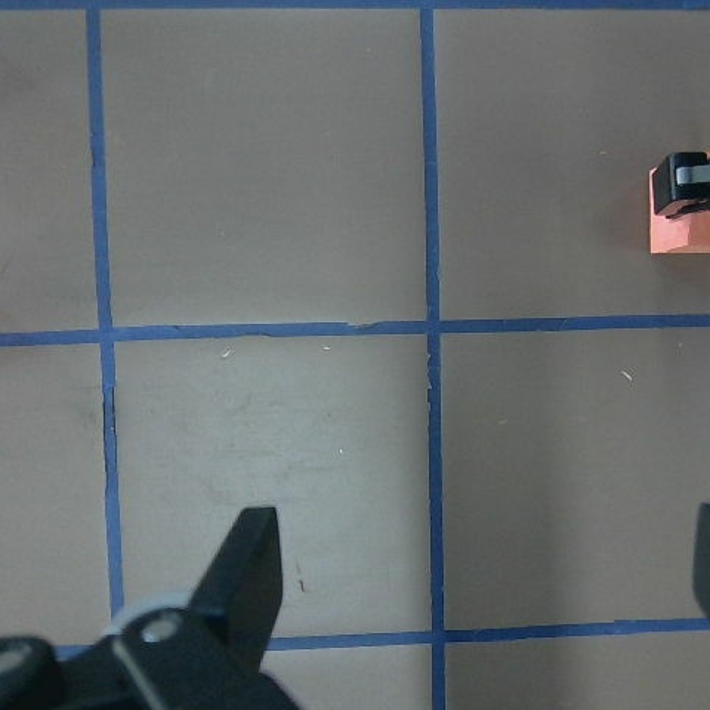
Prompt: If the gripper moves 20 centimetres in the direction it points, is it still short of the orange block at <701, 232>, or not?
Response: yes

Prompt: How far left or right should I steer the arm to line up with the orange block at <701, 232> in cm?
Response: right: 15.8

Prompt: End effector frame, image vertical: up or down toward the orange block at <701, 232>?
Response: up

